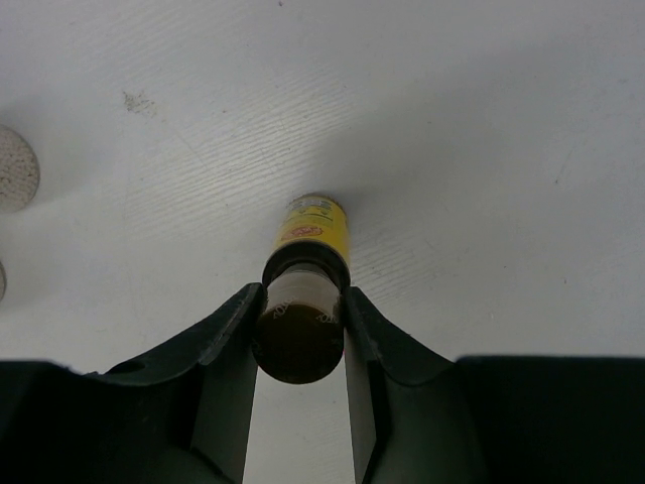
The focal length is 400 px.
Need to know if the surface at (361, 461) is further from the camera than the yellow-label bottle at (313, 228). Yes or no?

No

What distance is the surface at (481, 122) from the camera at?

240 millimetres

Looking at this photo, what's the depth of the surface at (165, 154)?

249 millimetres

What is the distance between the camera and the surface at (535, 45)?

229 millimetres

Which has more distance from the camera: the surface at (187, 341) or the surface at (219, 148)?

The surface at (219, 148)

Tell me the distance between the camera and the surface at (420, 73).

234 millimetres

